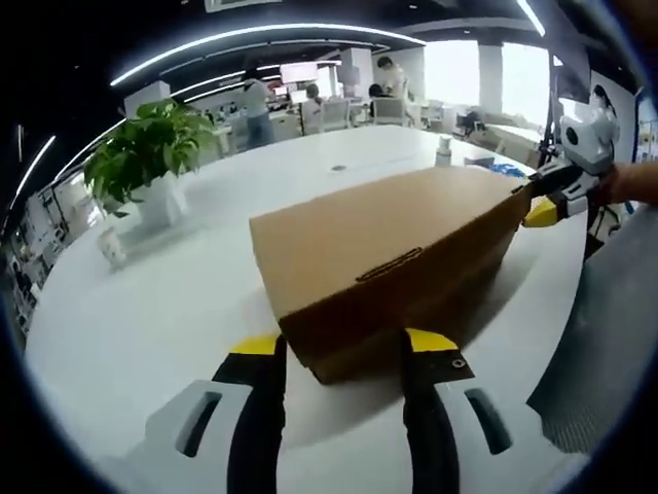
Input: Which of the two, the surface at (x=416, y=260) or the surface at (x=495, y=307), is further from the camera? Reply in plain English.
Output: Of the two, the surface at (x=416, y=260) and the surface at (x=495, y=307), the farther is the surface at (x=495, y=307).
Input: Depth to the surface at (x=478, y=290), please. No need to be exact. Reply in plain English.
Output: The surface at (x=478, y=290) lies at roughly 9 inches from the camera.
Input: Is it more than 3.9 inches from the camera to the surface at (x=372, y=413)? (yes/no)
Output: yes
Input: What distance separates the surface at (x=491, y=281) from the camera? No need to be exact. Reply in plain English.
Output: Looking through the camera, the surface at (x=491, y=281) is about 9 inches away.
